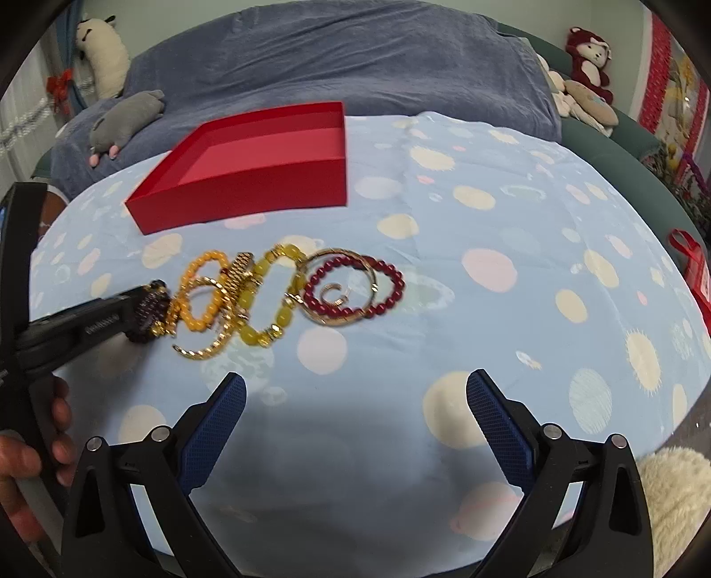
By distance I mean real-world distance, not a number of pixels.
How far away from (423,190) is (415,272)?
119mm

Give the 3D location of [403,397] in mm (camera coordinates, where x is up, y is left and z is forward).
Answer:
(-54, -26, 144)

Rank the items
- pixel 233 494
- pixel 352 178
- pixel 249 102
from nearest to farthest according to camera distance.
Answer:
pixel 233 494 → pixel 352 178 → pixel 249 102

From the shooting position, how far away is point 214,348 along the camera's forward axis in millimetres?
160

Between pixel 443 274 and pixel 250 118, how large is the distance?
391 millimetres

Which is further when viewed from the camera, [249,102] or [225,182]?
[249,102]

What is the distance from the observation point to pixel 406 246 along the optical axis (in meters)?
0.21

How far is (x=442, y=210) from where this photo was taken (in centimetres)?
24.4

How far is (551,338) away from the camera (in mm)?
160

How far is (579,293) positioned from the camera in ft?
0.60

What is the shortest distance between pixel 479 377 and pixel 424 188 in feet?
0.73

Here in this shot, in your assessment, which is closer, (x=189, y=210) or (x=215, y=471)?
(x=215, y=471)

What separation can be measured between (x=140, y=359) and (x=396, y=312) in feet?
0.62

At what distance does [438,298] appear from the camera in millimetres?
183

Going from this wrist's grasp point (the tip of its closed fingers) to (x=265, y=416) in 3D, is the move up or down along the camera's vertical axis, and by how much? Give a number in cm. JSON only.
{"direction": "down", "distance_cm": 2.8}

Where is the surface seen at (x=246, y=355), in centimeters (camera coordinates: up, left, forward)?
(-3.5, 6.9, 15.9)

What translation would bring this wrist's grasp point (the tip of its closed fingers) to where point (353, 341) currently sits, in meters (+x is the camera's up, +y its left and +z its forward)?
(0.011, 0.003, 0.036)

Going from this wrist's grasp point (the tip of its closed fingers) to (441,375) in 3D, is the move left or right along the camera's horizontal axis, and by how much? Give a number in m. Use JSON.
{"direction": "right", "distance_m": 0.048}

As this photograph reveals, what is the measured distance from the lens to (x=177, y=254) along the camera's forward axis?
21.6cm

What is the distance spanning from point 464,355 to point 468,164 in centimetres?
27.4

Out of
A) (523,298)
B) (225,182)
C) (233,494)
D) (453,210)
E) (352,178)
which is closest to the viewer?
(233,494)

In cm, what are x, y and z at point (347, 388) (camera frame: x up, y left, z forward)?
(-4.9, 0.5, 14.8)

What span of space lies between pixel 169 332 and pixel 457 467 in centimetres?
20.4

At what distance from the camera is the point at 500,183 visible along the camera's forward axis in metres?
0.28

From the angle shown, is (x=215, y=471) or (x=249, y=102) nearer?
(x=215, y=471)

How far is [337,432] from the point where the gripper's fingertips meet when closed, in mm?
35

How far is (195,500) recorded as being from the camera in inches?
4.06
